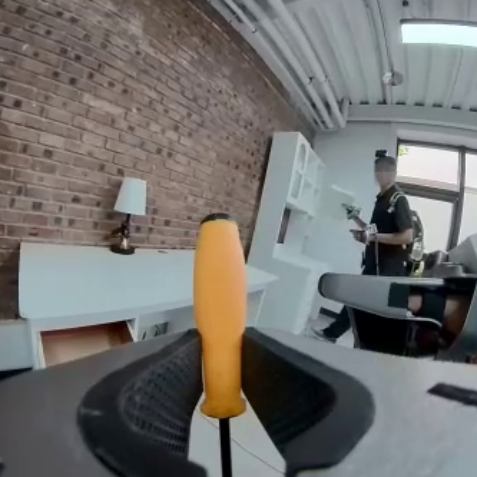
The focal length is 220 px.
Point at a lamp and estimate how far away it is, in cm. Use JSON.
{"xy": [133, 189], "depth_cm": 102.9}
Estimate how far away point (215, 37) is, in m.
1.331
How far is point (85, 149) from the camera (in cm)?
92.6
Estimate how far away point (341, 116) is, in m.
2.397
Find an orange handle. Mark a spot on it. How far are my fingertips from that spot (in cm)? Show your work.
Where the fingertips would meet: pixel (230, 322), depth ≈ 11.0 cm
Orange handle: pixel (219, 275), depth ≈ 10.3 cm
Forward = object depth - fingertip depth = 10.3 - 11.0 = -0.7 cm
Right of the fingertips ≈ -0.6 cm
Down from the fingertips ≈ -2.8 cm
Total distance = √(forward² + right² + down²) = √((-0.7)² + (-0.6)² + (-2.8)²) = 2.9 cm
